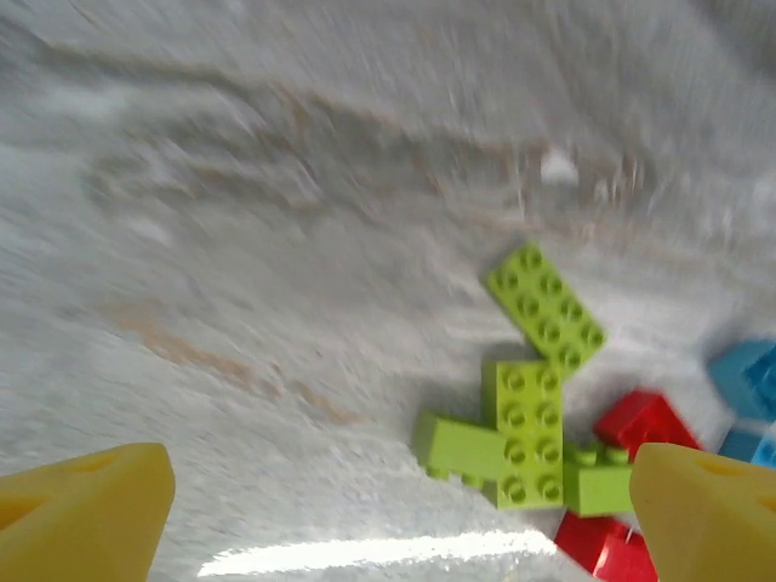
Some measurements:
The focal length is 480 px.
**Question:** my fingertips and the blue brick seen at x=742, y=372, less than 30 cm apart? Format: JSON
**Answer:** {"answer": true}

**Question:** my fingertips and the lime-green brick seen at x=521, y=391, less than 29 cm apart? Format: JSON
**Answer:** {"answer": true}

**Question:** my fingertips and the lime green brick seen at x=526, y=285, less than 10 cm apart? Format: JSON
**Answer:** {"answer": false}

**Question:** my fingertips and the red plastic brick seen at x=643, y=417, less than 40 cm apart? Format: JSON
**Answer:** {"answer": true}

